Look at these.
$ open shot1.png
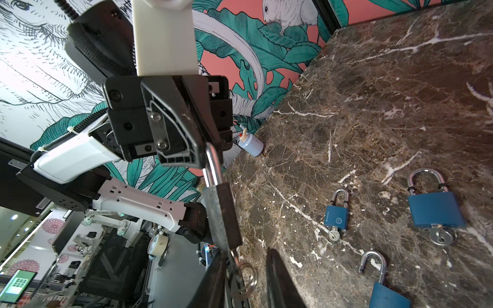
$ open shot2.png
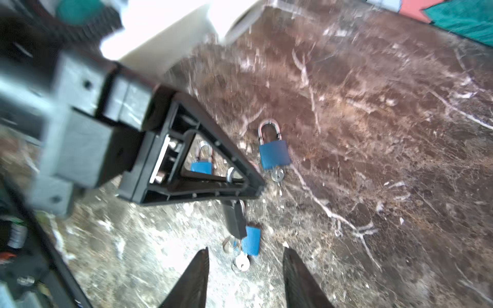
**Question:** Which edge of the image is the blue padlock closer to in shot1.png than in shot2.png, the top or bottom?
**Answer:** bottom

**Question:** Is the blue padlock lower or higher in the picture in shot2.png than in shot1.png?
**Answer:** higher

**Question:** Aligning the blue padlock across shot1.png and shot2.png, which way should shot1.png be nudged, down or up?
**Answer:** up

